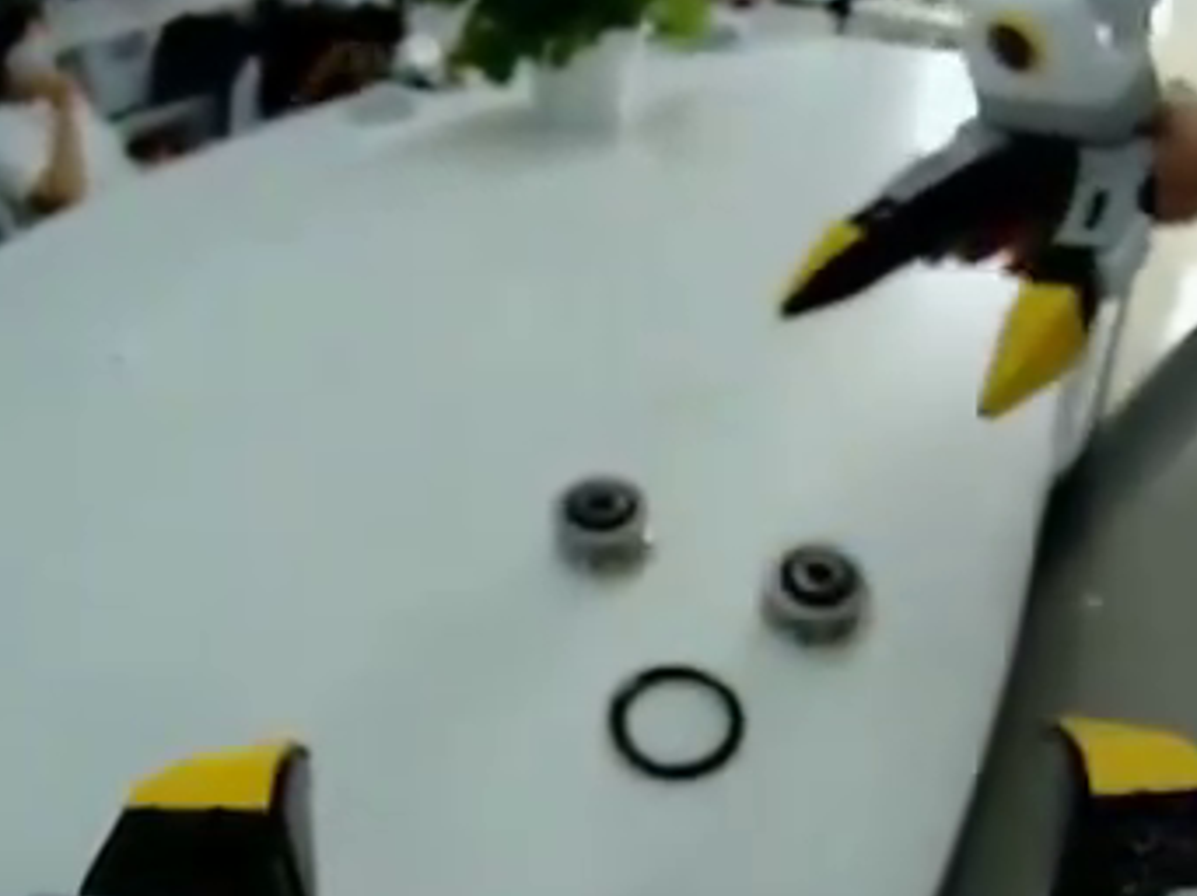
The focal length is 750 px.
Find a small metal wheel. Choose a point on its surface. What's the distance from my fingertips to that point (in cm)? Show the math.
Where the fingertips would meet: pixel (685, 750), depth ≈ 11.6 cm
Small metal wheel: pixel (817, 589), depth ≈ 26.8 cm
Ahead = object depth - fingertip depth = 26.8 - 11.6 = 15.2 cm
Right of the fingertips ≈ 5.3 cm
Down from the fingertips ≈ 1.1 cm
Total distance = √(ahead² + right² + down²) = √(15.2² + 5.3² + 1.1²) = 16.1 cm
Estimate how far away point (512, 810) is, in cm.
21.5
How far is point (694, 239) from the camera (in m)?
0.593
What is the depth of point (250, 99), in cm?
179.5
